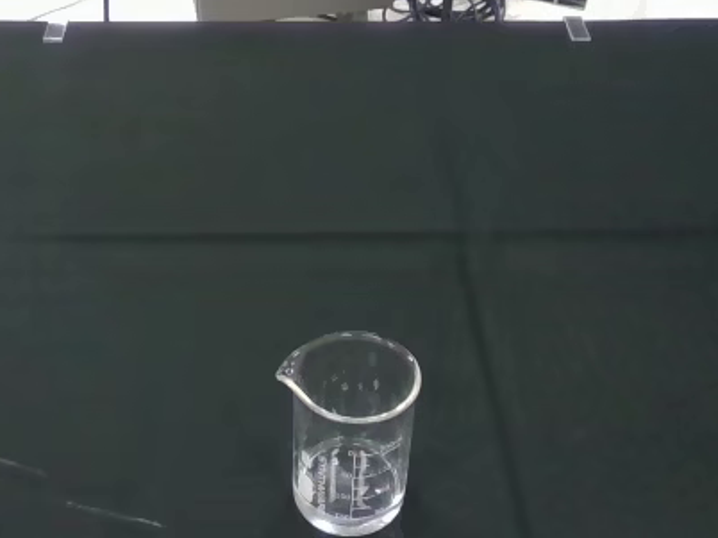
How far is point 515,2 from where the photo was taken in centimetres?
261.8

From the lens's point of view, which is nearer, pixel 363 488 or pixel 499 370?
pixel 363 488

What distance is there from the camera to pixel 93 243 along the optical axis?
2.593 feet

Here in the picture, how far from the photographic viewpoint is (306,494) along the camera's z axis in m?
0.601

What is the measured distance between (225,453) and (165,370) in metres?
0.081

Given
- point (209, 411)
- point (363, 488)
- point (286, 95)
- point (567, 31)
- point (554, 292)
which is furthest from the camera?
point (567, 31)

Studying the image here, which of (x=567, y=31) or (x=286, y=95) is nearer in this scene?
(x=286, y=95)

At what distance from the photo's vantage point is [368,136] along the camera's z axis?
3.001 ft

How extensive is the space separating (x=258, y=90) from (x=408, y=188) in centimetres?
19.0

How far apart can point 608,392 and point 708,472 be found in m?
0.078

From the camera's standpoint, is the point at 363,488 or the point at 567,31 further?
the point at 567,31

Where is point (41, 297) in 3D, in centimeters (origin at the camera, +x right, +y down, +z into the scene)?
(-21.8, 2.0, 74.4)

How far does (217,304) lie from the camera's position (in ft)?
2.452

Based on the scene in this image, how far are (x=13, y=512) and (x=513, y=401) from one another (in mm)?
307

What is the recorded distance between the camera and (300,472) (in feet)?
1.962

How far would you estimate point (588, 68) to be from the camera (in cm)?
101.6

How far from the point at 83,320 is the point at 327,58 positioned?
1.308 ft

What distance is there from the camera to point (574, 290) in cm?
77.6

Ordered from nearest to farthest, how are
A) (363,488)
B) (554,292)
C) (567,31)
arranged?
(363,488), (554,292), (567,31)

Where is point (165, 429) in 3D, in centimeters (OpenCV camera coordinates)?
(-11.8, 9.8, 65.8)

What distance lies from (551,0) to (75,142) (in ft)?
6.364

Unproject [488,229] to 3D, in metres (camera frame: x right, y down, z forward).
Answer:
(0.097, -0.030, 0.826)

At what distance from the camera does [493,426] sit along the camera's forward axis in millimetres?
674
